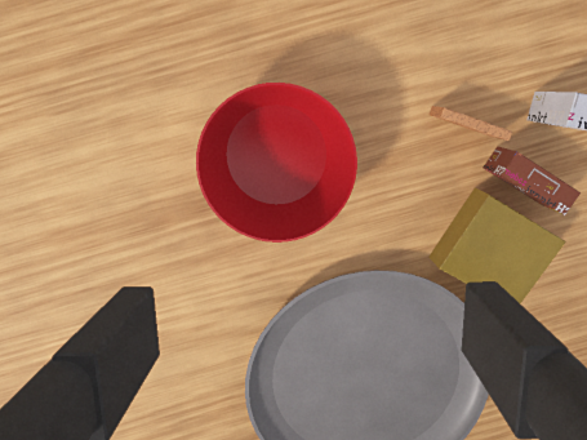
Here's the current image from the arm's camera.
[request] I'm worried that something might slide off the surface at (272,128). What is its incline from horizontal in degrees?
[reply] 0
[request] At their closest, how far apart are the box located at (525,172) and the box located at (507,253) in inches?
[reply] 0.7
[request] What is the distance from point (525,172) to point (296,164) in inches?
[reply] 7.1
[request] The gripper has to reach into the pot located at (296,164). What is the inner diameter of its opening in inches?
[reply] 4.3
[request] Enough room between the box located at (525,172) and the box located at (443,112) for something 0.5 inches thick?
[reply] Nope
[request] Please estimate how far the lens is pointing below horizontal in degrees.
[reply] 74
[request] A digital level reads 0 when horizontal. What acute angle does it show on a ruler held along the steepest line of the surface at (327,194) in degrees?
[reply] 69
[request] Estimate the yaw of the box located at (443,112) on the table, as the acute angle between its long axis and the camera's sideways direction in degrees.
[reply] 17
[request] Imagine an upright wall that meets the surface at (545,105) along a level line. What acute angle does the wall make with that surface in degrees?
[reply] 0
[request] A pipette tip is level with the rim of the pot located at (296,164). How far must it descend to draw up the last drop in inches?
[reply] 2.0
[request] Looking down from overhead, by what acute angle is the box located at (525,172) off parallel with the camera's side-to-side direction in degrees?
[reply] 30
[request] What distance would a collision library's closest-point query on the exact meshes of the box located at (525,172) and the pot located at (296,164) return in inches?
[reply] 4.7
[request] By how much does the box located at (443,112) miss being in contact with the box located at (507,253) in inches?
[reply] 1.7
